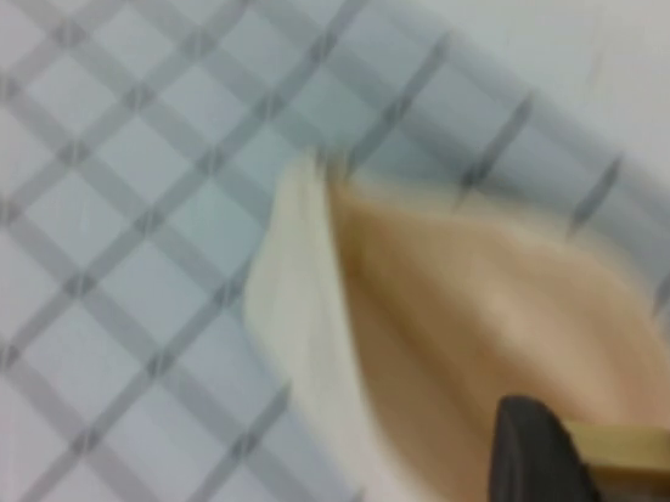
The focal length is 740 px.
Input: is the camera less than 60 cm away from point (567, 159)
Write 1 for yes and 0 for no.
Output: 1
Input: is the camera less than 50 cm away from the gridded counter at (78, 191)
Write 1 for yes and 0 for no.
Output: 1
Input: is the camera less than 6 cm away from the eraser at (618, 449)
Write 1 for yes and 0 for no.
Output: 0
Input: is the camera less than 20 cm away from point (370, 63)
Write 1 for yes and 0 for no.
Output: 0
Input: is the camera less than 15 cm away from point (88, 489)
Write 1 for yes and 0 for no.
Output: 0
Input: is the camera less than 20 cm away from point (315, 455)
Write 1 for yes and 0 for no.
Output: 0
